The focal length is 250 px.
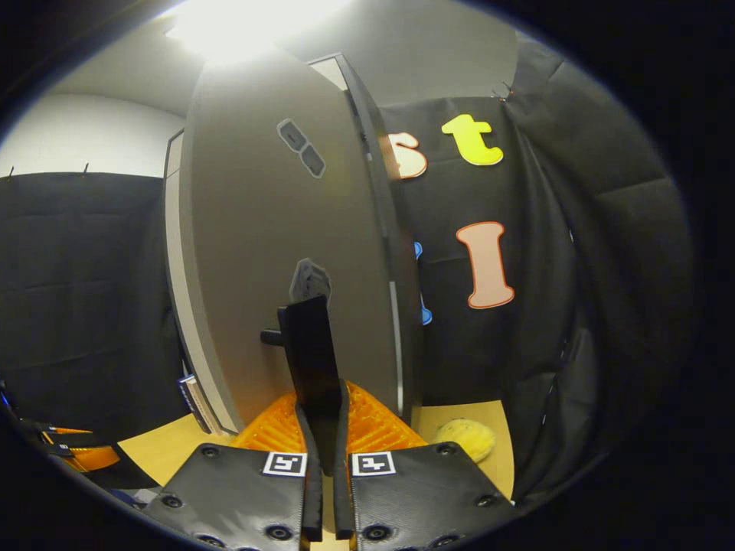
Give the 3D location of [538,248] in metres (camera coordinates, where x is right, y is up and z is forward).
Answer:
(0.612, 0.111, 0.720)

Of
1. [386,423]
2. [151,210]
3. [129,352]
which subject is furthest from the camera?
[151,210]

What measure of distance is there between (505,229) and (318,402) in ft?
2.80

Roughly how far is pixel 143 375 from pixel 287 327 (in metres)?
1.17

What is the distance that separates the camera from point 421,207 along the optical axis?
79.5cm

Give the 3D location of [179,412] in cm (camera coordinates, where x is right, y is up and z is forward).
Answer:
(-89.1, -77.5, 77.1)

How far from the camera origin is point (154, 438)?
458mm

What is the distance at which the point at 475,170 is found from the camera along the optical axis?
0.76 meters

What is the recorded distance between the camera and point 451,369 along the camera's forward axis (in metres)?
0.80

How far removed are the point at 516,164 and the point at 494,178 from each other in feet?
0.46

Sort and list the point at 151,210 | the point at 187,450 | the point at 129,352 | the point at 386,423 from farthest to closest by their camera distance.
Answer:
1. the point at 151,210
2. the point at 129,352
3. the point at 187,450
4. the point at 386,423

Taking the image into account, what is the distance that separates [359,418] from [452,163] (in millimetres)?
918

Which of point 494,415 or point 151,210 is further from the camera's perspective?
point 151,210

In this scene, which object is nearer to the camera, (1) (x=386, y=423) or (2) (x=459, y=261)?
(1) (x=386, y=423)

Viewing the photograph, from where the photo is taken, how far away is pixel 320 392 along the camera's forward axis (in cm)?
10.9

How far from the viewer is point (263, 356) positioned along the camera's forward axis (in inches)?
4.77

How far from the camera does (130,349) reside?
2.050 feet

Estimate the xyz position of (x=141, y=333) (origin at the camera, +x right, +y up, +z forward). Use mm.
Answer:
(-945, -279, 692)

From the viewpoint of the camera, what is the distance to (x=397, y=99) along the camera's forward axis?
80.7 centimetres

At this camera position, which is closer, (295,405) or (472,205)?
(295,405)

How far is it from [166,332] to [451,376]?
1217 millimetres

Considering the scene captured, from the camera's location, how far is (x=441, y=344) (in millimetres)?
796

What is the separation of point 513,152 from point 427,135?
0.35 m
